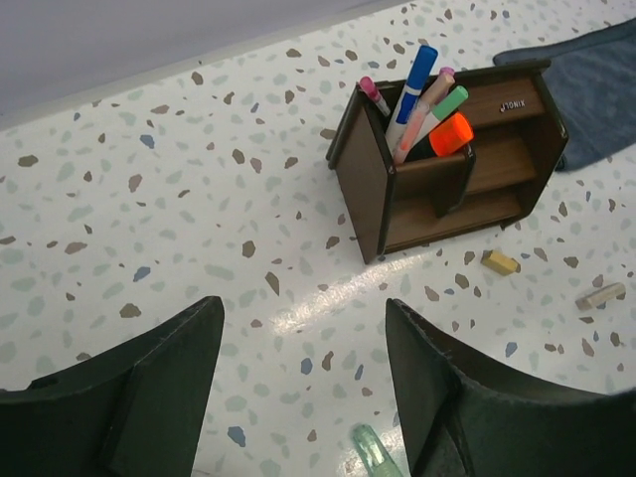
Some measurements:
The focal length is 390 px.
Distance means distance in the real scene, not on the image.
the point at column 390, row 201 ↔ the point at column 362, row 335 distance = 15.0 cm
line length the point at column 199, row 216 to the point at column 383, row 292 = 21.6 cm
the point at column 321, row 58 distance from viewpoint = 51.0 cm
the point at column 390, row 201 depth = 33.4 cm
